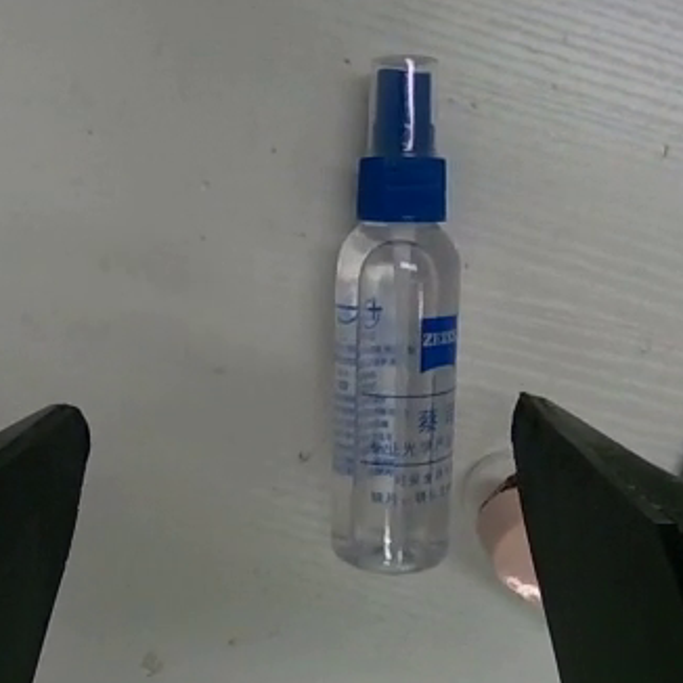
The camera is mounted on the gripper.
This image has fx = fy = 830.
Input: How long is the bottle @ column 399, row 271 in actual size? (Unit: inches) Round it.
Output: approximately 5 in
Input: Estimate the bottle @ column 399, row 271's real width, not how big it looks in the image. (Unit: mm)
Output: approximately 32 mm
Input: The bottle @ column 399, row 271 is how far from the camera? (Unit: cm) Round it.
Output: approximately 21 cm
